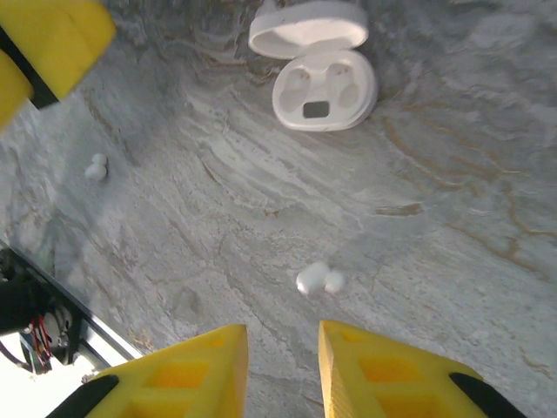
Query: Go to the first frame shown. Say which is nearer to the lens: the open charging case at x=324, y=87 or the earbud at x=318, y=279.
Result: The open charging case
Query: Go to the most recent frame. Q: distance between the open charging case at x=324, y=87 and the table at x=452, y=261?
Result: 11 centimetres
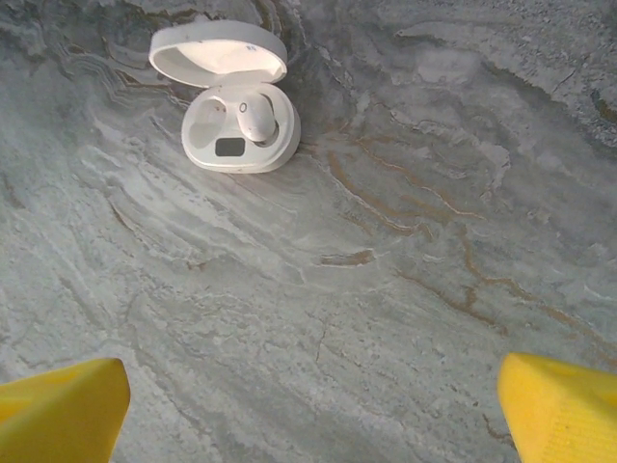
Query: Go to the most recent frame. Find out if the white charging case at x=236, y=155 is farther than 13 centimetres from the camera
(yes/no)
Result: Yes
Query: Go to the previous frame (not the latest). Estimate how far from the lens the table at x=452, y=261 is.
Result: 17 centimetres
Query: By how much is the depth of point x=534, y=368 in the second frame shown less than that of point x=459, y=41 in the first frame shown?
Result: 8 centimetres
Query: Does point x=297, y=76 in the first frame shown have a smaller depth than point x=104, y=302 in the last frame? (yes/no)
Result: Yes
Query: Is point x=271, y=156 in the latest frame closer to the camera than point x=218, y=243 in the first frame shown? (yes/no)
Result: Yes
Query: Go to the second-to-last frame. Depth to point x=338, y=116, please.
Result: 18 centimetres
